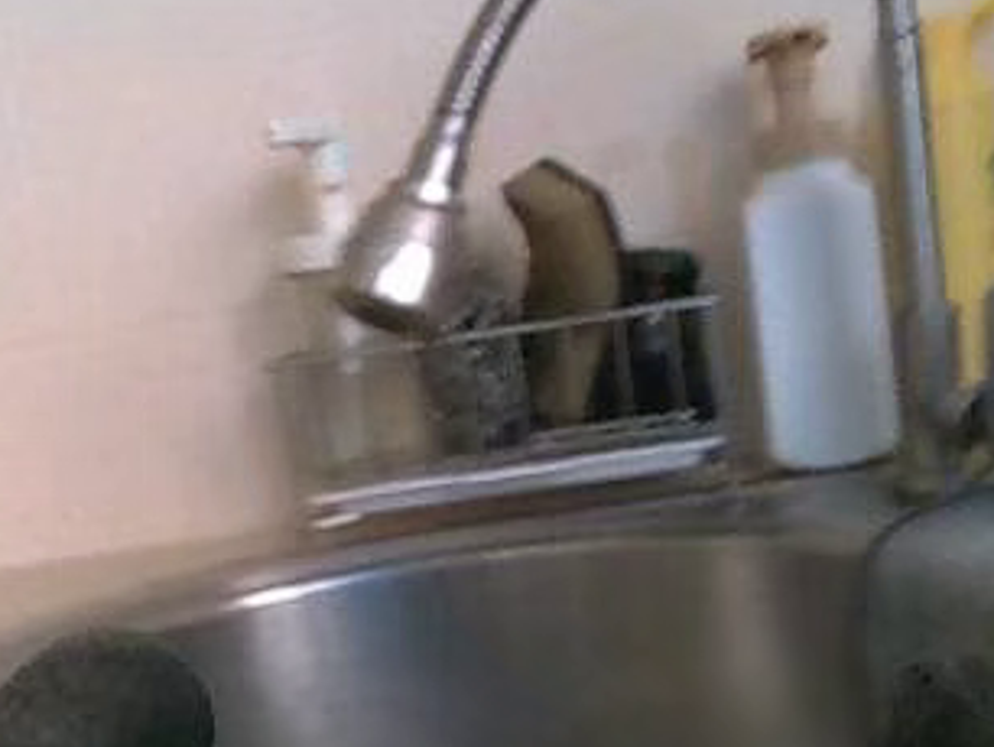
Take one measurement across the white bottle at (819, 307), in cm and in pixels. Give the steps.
Actual size ≈ 19.0 cm
Edge pixels: (789, 32), (837, 465)
Size in the image = √((837 - 789)² + (465 - 32)²) = 436 px
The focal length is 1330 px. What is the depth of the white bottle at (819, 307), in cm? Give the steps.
Distance = focal length × actual size / size in the image = 1330 × 19.0 / 436 = 58.0 cm
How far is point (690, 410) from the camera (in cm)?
59.5
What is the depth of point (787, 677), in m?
0.520
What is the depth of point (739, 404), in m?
0.605
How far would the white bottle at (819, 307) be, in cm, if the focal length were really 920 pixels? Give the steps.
Distance = focal length × actual size / size in the image = 920 × 19.0 / 436 = 40.1 cm
